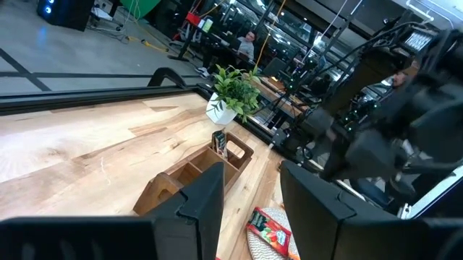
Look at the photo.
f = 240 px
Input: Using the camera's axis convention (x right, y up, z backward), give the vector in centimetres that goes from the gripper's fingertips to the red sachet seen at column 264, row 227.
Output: 4.0, -13.0, -26.1
